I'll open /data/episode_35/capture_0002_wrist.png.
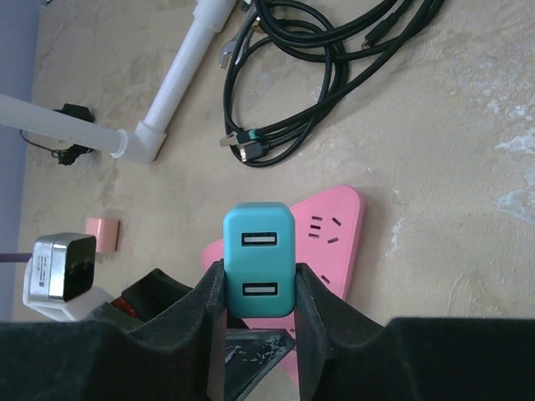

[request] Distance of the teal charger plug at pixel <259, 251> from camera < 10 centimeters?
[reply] nope
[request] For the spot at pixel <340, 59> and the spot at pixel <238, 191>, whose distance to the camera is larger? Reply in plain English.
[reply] Of the pair the spot at pixel <340, 59> and the spot at pixel <238, 191>, the one farther out is the spot at pixel <238, 191>.
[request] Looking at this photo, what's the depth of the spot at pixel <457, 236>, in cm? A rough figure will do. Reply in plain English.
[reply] The spot at pixel <457, 236> is at a depth of 24 centimeters.
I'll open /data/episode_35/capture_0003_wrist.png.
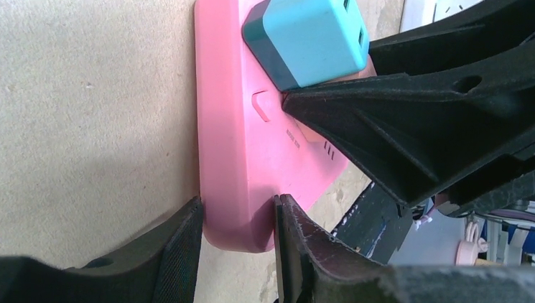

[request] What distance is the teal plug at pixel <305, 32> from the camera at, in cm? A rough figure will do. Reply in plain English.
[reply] The teal plug at pixel <305, 32> sits 12 centimeters from the camera.
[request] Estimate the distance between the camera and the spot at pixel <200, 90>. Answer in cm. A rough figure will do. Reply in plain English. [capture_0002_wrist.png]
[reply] The spot at pixel <200, 90> sits 41 centimeters from the camera.
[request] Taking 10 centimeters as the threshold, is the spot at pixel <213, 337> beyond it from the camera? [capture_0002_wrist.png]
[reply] nope
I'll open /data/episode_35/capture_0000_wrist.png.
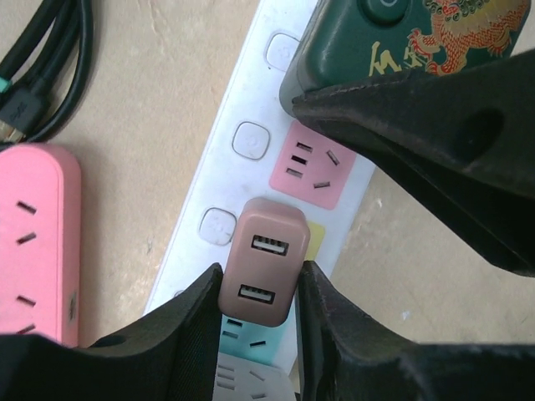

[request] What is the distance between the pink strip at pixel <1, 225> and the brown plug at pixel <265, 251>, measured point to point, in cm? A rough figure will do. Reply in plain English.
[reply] In the real scene, the pink strip at pixel <1, 225> and the brown plug at pixel <265, 251> are separated by 12 centimeters, point to point.
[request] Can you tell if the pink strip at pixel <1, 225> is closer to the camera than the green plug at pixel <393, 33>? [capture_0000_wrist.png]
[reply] nope
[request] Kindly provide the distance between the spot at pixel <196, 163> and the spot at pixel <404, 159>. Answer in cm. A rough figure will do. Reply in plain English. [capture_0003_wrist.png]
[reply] The Euclidean distance from the spot at pixel <196, 163> to the spot at pixel <404, 159> measures 11 centimeters.
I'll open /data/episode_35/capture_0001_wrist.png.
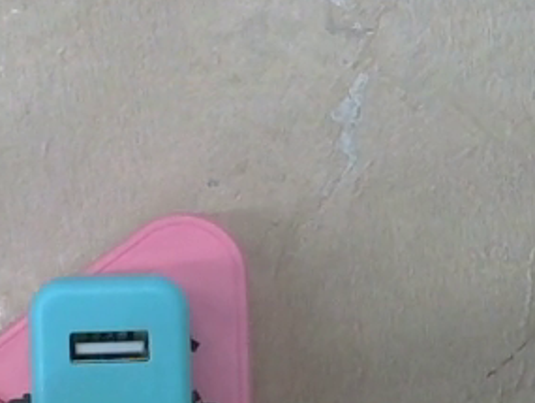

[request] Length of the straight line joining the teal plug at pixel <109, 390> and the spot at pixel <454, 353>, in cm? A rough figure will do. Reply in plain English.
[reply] The straight-line distance between the teal plug at pixel <109, 390> and the spot at pixel <454, 353> is 10 centimeters.
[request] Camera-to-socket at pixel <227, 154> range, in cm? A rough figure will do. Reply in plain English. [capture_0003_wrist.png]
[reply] The socket at pixel <227, 154> appears at a camera distance of 14 centimeters.
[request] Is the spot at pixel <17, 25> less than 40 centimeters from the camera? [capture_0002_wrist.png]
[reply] nope
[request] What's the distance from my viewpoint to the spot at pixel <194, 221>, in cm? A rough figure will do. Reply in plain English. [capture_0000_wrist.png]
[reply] The estimated depth of the spot at pixel <194, 221> from the camera is 16 centimeters.
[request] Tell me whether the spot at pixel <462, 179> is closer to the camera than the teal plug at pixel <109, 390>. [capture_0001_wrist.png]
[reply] nope
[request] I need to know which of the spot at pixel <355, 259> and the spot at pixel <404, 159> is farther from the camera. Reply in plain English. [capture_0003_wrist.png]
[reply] Seen from the camera, of the spot at pixel <355, 259> and the spot at pixel <404, 159> the further one is the spot at pixel <404, 159>.
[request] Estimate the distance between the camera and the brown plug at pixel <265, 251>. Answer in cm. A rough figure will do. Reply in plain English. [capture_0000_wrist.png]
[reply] Relative to the camera, the brown plug at pixel <265, 251> sits at a depth of 12 centimeters.
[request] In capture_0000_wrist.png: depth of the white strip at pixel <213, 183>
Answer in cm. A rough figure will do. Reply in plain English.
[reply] The camera sees the white strip at pixel <213, 183> at a depth of 16 centimeters.
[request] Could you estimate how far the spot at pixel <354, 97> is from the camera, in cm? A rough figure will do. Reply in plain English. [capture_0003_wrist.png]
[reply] Along the camera's viewing axis, the spot at pixel <354, 97> is 14 centimeters out.
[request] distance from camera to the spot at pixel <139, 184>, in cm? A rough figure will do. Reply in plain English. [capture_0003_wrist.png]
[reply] The distance between the lens and the spot at pixel <139, 184> is 15 centimeters.
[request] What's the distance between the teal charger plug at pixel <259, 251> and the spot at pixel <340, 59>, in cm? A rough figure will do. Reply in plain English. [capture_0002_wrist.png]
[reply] The spot at pixel <340, 59> lies at a distance from the teal charger plug at pixel <259, 251> of about 23 centimeters.
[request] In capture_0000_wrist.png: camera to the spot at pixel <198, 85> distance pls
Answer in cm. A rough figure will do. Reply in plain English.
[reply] The camera is separated from the spot at pixel <198, 85> by 19 centimeters.
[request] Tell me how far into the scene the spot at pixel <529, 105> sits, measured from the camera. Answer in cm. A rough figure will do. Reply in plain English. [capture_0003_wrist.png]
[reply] The picture puts the spot at pixel <529, 105> at a depth of 10 centimeters.
